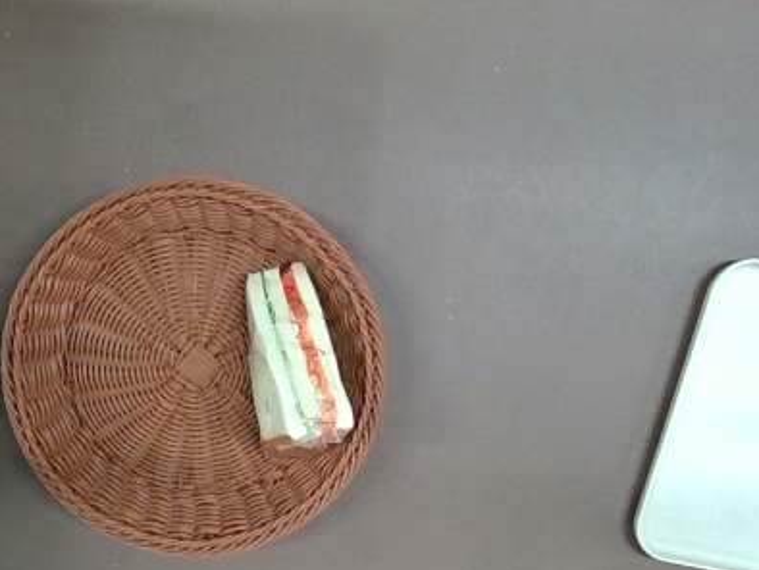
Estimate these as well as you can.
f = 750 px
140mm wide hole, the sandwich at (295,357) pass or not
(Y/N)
Y.
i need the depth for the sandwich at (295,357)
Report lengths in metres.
0.527
